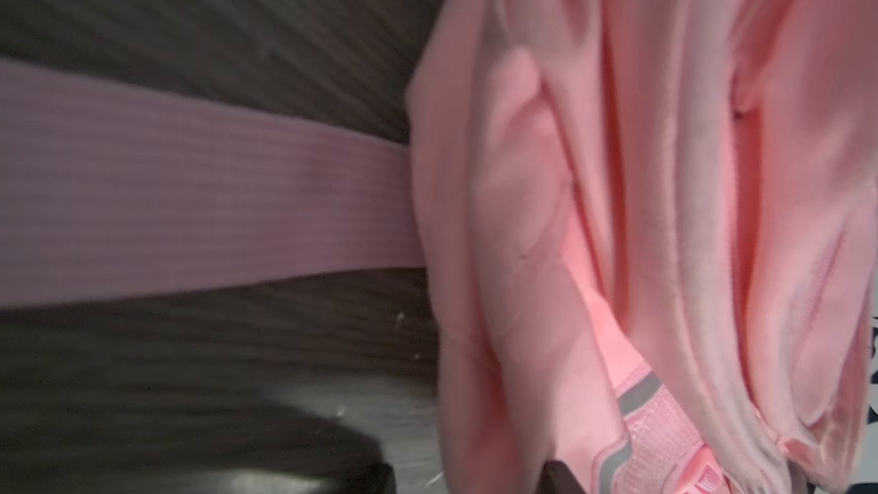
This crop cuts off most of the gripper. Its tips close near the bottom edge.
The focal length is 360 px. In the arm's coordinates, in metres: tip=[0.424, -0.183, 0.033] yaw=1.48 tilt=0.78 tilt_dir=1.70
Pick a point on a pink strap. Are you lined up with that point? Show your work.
Pink strap: pixel (111, 189)
Spot straight below the gripper: (460, 490)
Error right in the image ≈ -0.051 m
Error up in the image ≈ 0.074 m
Image right, in the arm's axes = (cos(yaw), sin(yaw)) = (cos(1.48), sin(1.48)) = (0.091, 0.996)
Image up, in the arm's axes = (-sin(yaw), cos(yaw)) = (-0.996, 0.091)
Move = error right * image right + error up * image up = -0.051 * (0.091, 0.996) + 0.074 * (-0.996, 0.091) = (-0.078, -0.044) m
Goal = tip + move = (0.424, -0.183) + (-0.078, -0.044) = (0.346, -0.227) m
Distance to move = sqrt((-0.078)^2 + (-0.044)^2) = 0.090 m
Lined up (within 0.02 m)? 0.090 >= 0.02, so no
